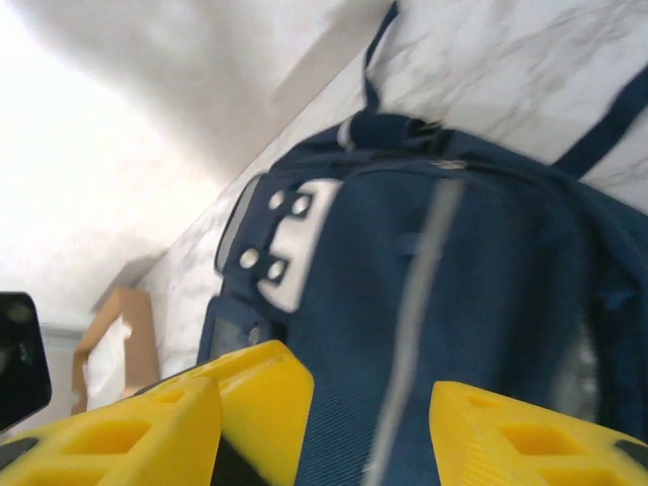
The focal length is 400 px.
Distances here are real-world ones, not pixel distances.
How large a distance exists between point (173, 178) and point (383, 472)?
53.9 cm

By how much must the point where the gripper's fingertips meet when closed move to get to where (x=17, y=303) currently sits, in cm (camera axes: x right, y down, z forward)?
(-11.0, -1.6, 4.8)

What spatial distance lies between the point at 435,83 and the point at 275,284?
279mm

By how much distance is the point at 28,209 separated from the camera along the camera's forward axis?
596 millimetres

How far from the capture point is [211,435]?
8.7cm

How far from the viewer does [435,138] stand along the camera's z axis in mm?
293

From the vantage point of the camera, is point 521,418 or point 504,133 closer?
point 521,418

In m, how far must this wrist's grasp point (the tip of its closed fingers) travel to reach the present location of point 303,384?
0.036

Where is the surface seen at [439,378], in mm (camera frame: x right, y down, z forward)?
(61, 69, 208)

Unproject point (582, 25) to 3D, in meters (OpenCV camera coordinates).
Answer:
(0.221, -0.188, 0.336)

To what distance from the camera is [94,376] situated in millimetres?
769

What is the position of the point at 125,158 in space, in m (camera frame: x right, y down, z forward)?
(-0.286, -0.126, 0.569)

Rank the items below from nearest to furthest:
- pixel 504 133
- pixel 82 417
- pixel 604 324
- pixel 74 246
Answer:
pixel 82 417, pixel 604 324, pixel 504 133, pixel 74 246

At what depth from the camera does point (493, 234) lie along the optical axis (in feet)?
0.690

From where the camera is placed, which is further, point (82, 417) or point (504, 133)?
point (504, 133)

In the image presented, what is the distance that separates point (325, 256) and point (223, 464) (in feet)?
0.635

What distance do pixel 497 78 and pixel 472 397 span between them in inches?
14.93

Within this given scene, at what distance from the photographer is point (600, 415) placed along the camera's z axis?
0.654ft

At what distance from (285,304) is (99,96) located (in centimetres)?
37.5

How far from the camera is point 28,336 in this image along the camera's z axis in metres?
0.143

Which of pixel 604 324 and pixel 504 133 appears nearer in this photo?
pixel 604 324

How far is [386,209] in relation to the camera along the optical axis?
0.257 meters

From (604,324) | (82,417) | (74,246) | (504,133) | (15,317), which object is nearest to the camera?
(82,417)

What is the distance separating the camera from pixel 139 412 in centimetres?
7.3

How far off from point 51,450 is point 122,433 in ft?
0.042

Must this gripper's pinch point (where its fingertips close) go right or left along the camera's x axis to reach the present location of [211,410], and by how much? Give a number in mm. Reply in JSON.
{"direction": "left", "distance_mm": 25}

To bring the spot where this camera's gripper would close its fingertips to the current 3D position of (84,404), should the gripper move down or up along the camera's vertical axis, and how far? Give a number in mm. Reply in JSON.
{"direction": "down", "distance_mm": 266}
